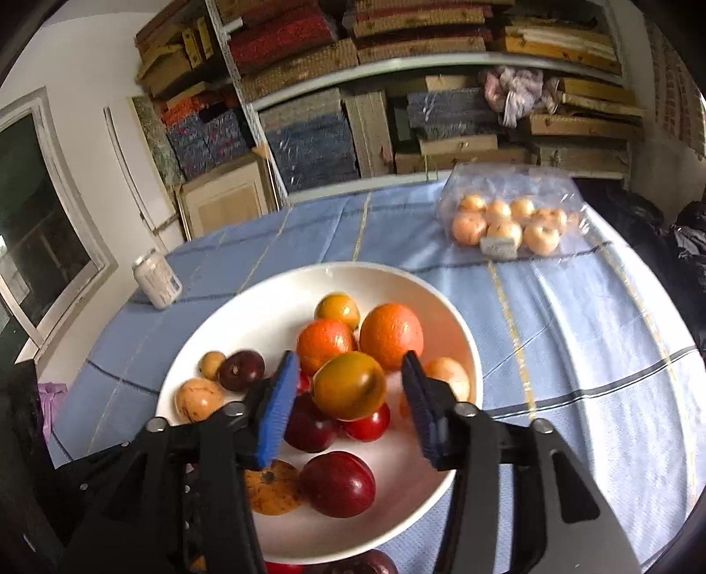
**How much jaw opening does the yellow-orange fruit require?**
36 millimeters

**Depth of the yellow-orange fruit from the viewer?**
116 millimeters

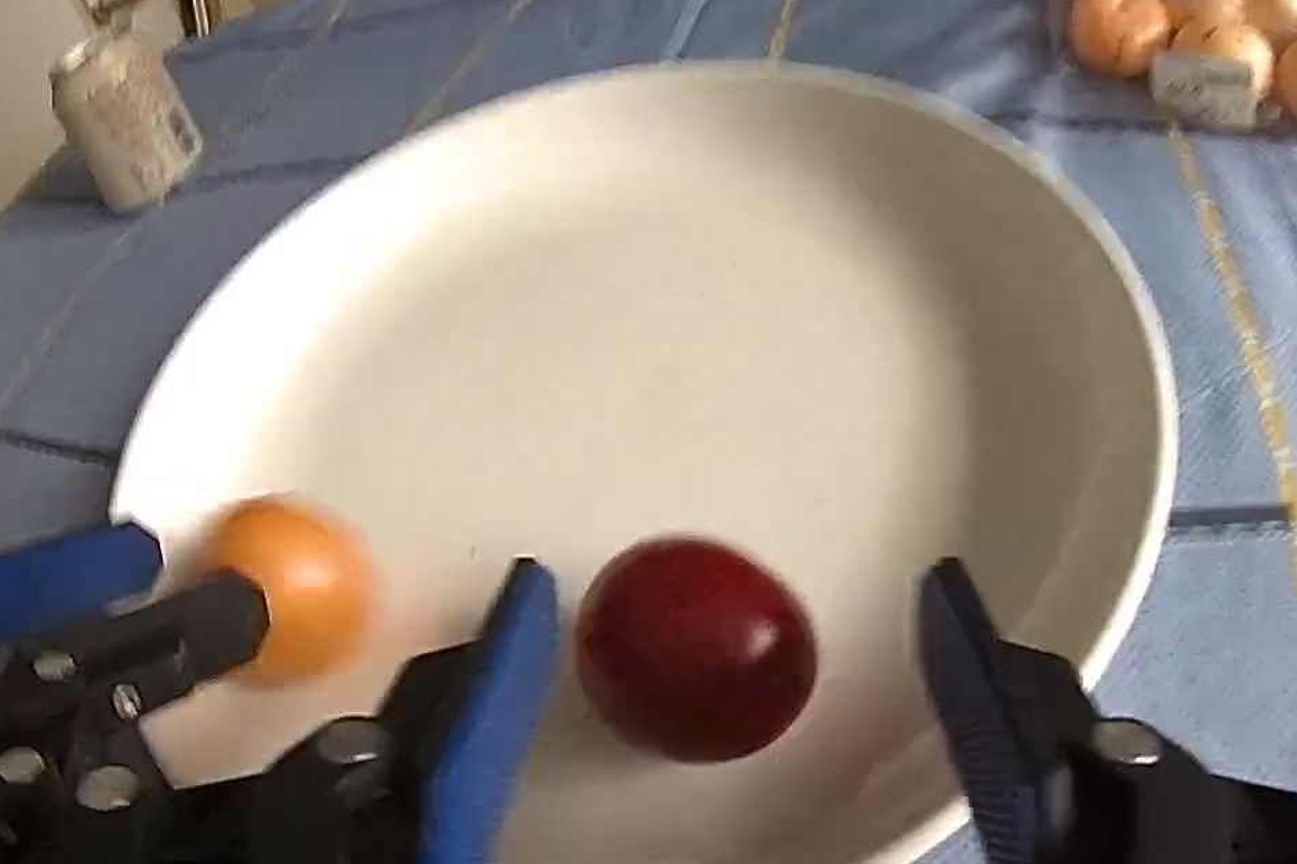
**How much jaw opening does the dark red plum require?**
40 millimeters

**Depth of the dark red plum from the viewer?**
126 millimeters

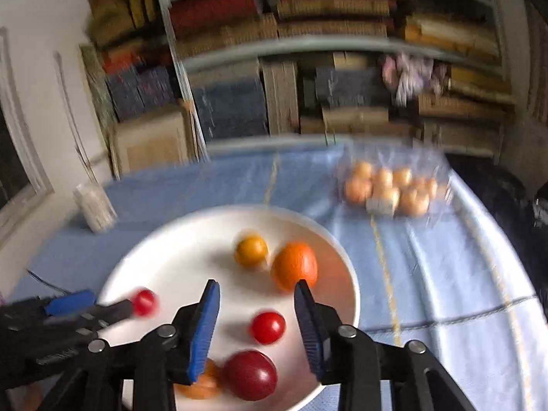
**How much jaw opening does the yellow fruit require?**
35 millimeters

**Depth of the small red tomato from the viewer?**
173 millimeters

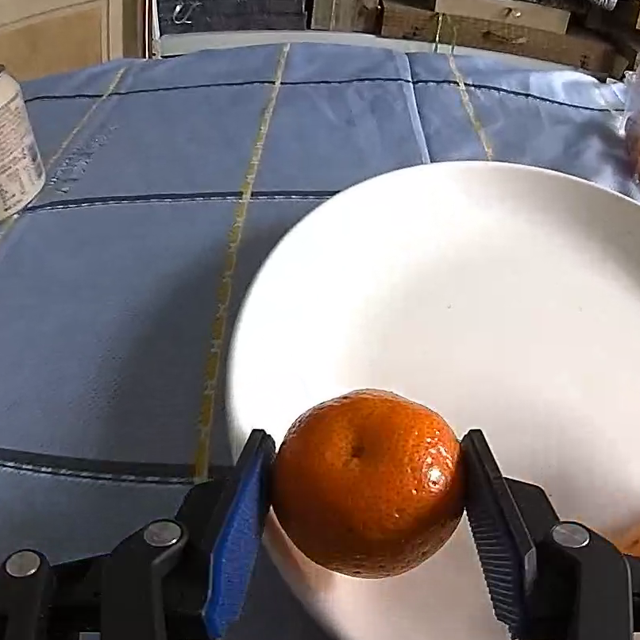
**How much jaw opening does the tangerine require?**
44 millimeters

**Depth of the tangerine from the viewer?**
98 millimeters

